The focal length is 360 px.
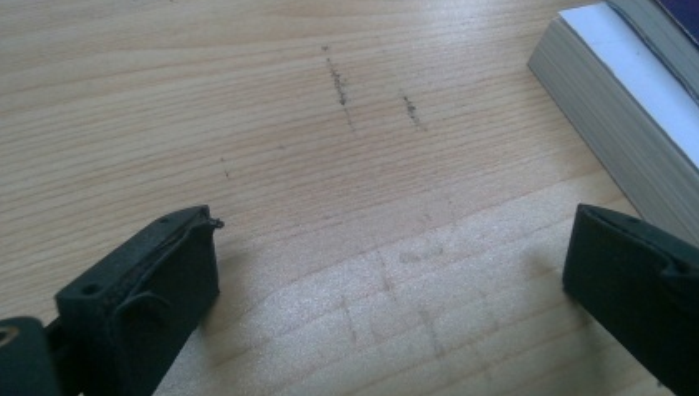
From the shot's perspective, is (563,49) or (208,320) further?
(563,49)

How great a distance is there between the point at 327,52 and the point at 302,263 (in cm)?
8.2

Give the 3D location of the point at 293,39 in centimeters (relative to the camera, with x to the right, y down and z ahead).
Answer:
(-2.2, -6.2, 14.0)

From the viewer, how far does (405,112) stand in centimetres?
12.3

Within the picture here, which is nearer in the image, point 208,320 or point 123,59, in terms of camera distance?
point 208,320

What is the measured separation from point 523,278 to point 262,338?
7.1 cm

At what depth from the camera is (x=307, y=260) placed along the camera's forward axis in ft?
0.331

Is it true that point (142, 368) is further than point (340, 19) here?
No

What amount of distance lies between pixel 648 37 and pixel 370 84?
0.084 m

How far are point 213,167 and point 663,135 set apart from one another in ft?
0.416

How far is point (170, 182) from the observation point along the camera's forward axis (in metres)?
0.113

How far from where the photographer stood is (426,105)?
124 millimetres

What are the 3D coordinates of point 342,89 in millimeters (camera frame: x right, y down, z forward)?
(-3, -39, 128)

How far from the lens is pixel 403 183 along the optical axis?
11.1 cm

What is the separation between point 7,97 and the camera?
130 mm

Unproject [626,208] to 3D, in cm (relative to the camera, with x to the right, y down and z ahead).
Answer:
(8.2, 0.3, 10.6)

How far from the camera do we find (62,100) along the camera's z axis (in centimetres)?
12.8

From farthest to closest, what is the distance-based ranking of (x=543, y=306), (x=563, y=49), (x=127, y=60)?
(x=127, y=60)
(x=563, y=49)
(x=543, y=306)

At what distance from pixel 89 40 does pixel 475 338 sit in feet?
0.570

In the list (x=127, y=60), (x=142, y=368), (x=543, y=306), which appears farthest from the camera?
(x=127, y=60)

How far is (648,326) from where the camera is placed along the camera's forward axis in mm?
61

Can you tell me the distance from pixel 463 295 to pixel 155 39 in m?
0.146

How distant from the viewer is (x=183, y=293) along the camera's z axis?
74 millimetres
